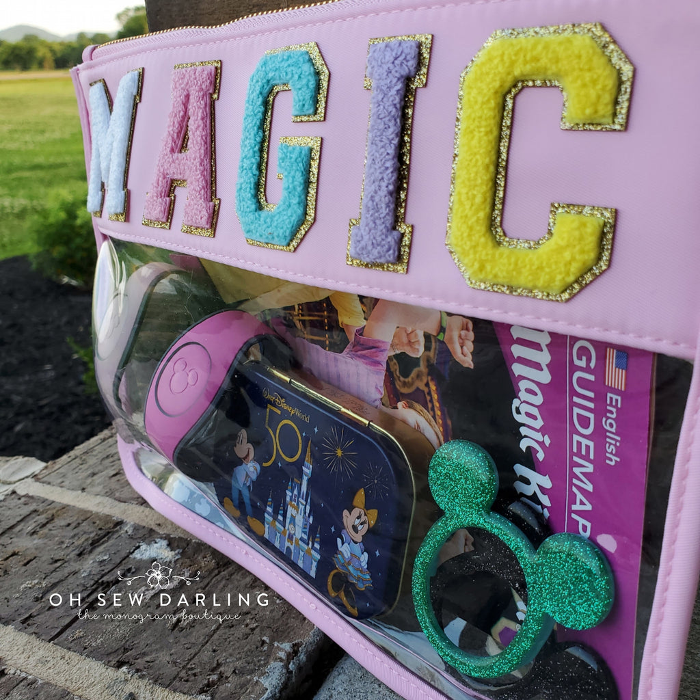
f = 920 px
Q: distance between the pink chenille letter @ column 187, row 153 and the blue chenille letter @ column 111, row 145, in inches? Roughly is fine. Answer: 3 inches
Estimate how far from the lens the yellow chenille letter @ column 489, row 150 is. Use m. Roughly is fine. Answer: 0.31 metres
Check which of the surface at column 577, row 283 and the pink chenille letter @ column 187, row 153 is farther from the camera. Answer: the pink chenille letter @ column 187, row 153
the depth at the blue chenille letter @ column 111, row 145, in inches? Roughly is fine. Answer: 18 inches
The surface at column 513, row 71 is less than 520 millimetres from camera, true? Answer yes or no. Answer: yes
